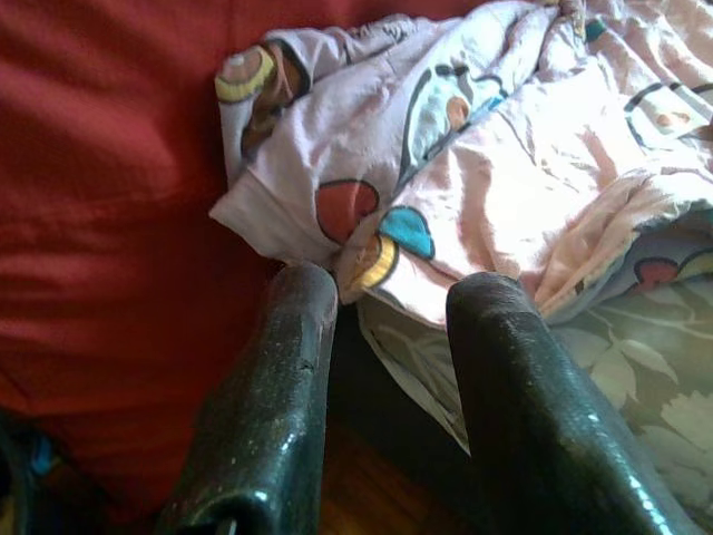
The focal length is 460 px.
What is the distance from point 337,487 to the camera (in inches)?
25.05

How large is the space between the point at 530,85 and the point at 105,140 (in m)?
0.396

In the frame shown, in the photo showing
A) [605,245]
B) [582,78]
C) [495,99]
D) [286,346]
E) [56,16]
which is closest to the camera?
[286,346]

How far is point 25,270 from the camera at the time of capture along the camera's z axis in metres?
0.327

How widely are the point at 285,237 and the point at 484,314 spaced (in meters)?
0.315

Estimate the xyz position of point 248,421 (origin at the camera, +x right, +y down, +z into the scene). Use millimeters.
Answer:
(-14, 19, 57)

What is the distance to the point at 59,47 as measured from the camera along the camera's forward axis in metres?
0.251

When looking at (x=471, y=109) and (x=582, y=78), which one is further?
(x=582, y=78)

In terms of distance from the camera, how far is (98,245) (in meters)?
0.352

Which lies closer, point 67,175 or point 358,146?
point 67,175

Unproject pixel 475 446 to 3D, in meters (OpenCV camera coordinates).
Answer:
(0.020, 0.031, 0.077)

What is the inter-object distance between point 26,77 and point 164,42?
0.285 ft

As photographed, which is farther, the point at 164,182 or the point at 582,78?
the point at 582,78

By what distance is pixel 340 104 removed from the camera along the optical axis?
0.382m

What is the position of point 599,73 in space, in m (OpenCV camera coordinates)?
(0.286, -0.231, 0.524)

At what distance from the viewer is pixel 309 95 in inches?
15.31

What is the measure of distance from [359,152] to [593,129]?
251mm

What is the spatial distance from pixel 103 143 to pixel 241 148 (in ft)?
0.362

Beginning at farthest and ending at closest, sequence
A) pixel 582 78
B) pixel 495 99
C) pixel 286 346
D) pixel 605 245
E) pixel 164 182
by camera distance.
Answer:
pixel 582 78
pixel 495 99
pixel 164 182
pixel 605 245
pixel 286 346

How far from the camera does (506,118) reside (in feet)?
1.342

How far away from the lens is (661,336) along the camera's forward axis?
307 mm

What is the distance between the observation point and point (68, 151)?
0.290 metres

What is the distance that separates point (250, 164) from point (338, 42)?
149 mm
